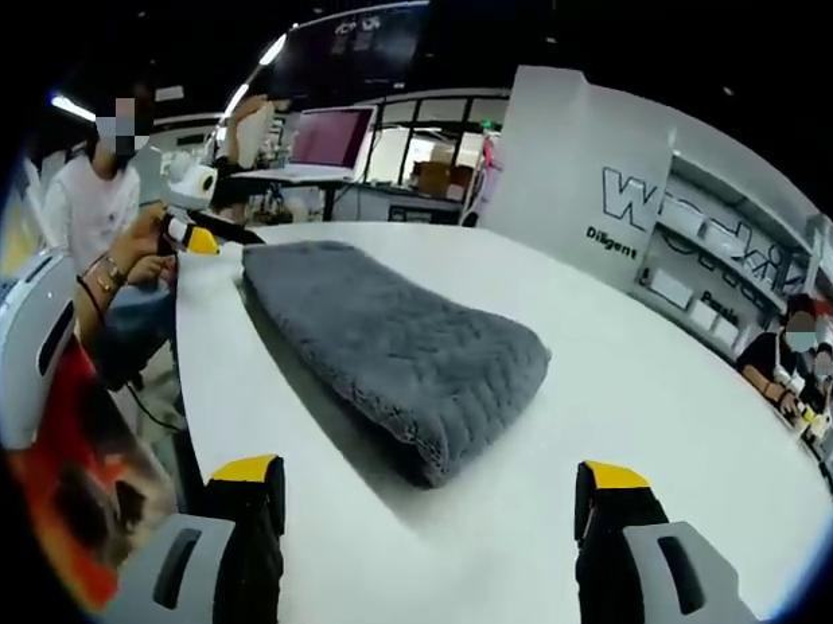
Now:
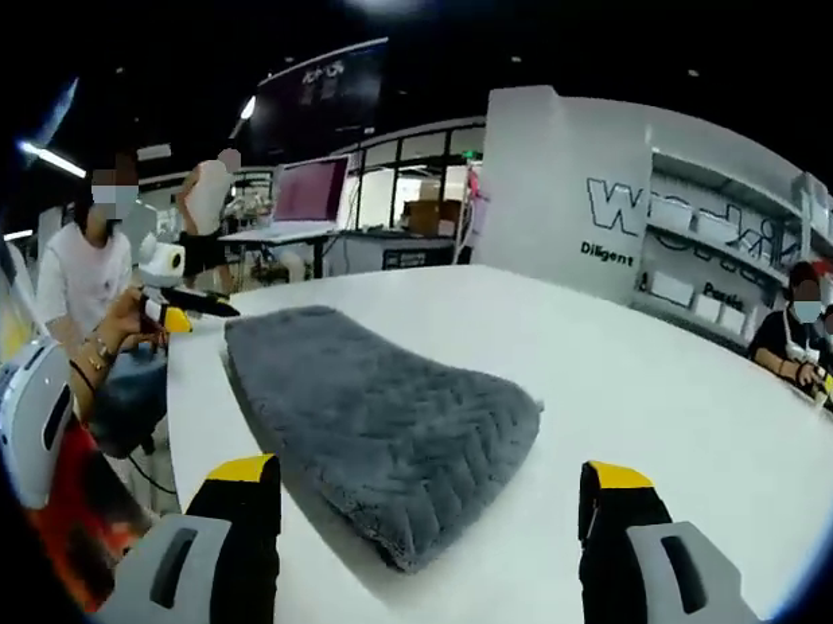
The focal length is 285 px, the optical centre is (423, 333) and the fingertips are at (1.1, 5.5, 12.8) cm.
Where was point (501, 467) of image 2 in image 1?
[517, 396]
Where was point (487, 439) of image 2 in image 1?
[506, 369]
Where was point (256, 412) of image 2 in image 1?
[279, 326]
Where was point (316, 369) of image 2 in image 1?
[338, 296]
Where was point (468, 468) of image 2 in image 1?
[491, 391]
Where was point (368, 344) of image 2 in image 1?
[387, 280]
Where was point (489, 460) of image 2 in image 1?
[508, 387]
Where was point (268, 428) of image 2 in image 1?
[293, 340]
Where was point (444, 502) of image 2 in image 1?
[472, 416]
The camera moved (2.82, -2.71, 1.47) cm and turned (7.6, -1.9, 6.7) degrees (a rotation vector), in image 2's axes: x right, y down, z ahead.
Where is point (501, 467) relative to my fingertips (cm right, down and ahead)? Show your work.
Match in image 1: (517, 396)
Lens distortion: too large to triangulate
Depth by eye ~ 16.5 cm
Right of the camera ~ 5.0 cm
Down from the camera ~ 8.7 cm
Offset = (right, down, depth) - fingertips = (5.0, 8.7, 16.5) - (1.1, 5.5, 12.8) = (3.9, 3.2, 3.7) cm
Between the fingers? no
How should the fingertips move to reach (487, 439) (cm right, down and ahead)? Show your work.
Match in image 1: (506, 369)
Lens distortion: too large to triangulate
Depth by eye ~ 18.8 cm
Right of the camera ~ 4.6 cm
Down from the camera ~ 7.5 cm
Offset = (right, down, depth) - fingertips = (4.6, 7.5, 18.8) - (1.1, 5.5, 12.8) = (3.5, 2.0, 6.0) cm
Between the fingers? no
